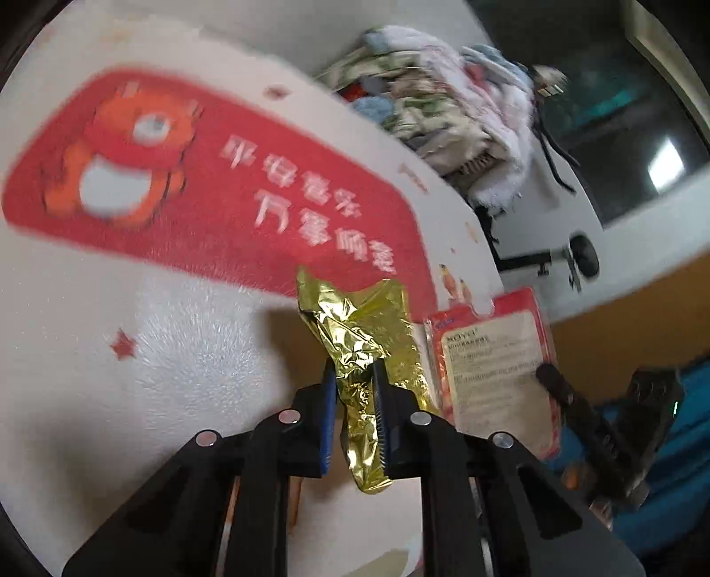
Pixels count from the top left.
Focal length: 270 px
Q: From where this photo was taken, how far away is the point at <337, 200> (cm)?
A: 22.2 cm
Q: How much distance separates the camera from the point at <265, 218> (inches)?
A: 6.4 in
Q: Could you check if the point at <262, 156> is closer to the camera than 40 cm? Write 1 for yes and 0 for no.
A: 1
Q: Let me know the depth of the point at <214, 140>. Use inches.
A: 5.9 in
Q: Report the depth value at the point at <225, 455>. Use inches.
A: 2.5 in
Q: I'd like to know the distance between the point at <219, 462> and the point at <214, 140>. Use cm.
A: 19.0 cm
